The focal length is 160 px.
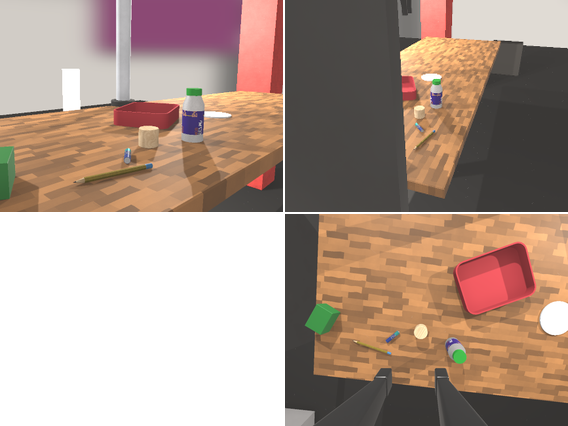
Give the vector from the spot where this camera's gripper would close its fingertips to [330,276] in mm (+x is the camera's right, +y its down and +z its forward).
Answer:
(-248, -164, 308)

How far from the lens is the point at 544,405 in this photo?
127.8 centimetres

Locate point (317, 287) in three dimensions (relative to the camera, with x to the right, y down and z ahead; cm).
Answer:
(-29.8, -8.7, 43.9)

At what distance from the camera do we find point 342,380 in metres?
1.22

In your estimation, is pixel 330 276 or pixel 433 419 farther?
pixel 433 419

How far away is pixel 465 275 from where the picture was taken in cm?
43.7

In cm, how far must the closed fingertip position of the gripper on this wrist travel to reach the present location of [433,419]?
137.2

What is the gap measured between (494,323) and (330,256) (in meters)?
0.48

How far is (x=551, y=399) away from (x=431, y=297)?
1.589 ft

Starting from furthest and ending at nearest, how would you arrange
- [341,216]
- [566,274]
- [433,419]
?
[433,419] > [566,274] > [341,216]

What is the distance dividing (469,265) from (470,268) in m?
0.01

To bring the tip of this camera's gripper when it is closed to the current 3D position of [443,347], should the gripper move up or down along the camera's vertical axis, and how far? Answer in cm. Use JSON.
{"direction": "down", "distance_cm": 3.3}

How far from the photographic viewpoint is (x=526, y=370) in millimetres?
482

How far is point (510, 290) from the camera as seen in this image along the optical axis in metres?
0.45

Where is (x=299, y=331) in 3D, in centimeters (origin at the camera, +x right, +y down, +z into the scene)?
(-54.0, 4.8, 68.4)

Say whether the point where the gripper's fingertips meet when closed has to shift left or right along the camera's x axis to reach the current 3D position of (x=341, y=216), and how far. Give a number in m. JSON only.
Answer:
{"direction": "left", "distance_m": 0.208}

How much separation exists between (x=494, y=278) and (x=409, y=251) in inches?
9.53

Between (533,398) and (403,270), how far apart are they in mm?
543

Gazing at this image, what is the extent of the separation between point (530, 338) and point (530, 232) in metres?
0.29

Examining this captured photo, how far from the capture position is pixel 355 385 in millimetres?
1231

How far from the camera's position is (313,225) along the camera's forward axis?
688 mm

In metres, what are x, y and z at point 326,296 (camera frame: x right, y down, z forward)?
(-0.273, -0.064, 0.443)

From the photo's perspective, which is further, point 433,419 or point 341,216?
point 433,419

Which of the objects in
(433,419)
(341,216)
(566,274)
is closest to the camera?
(341,216)

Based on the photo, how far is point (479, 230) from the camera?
42.5 cm

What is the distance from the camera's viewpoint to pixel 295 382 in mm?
1219
